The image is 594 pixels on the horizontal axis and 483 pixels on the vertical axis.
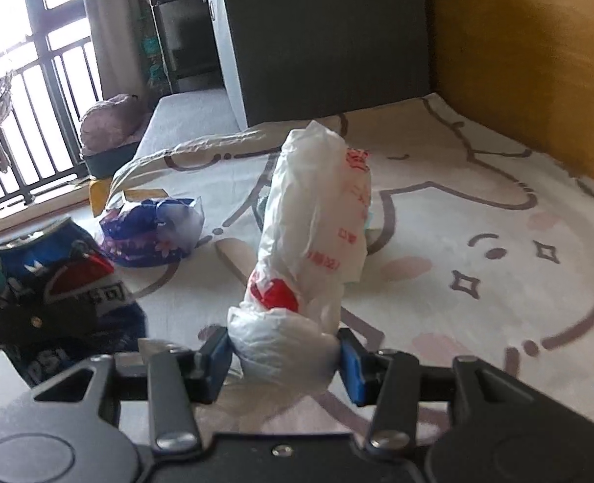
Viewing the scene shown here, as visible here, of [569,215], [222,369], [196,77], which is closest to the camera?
[222,369]

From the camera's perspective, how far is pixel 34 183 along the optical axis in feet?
5.88

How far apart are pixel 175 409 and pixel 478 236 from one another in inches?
12.88

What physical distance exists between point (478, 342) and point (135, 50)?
5.919 ft

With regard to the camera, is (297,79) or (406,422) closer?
(406,422)

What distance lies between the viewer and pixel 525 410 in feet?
0.19

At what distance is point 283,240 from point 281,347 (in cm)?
4.1

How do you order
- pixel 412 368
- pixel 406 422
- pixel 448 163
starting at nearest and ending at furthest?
1. pixel 406 422
2. pixel 412 368
3. pixel 448 163

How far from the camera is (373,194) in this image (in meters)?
0.41

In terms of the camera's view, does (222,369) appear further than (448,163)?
No

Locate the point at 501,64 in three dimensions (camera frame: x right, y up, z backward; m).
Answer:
(0.300, 0.258, -0.426)

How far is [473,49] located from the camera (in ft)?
1.54

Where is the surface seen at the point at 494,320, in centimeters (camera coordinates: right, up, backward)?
(14.8, -5.8, -24.0)

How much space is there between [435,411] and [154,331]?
217mm

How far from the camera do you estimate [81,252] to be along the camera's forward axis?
0.548 feet

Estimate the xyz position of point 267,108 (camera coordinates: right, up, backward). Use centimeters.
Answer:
(-4.7, 21.6, -56.0)

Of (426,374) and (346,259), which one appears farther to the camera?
(346,259)

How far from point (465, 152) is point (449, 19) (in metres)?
0.25

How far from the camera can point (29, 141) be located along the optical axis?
165.6 centimetres

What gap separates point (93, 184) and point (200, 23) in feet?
2.56

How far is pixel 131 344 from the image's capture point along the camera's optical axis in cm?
18.6

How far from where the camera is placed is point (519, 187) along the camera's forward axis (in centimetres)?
37.6

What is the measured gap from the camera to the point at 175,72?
114.5 cm
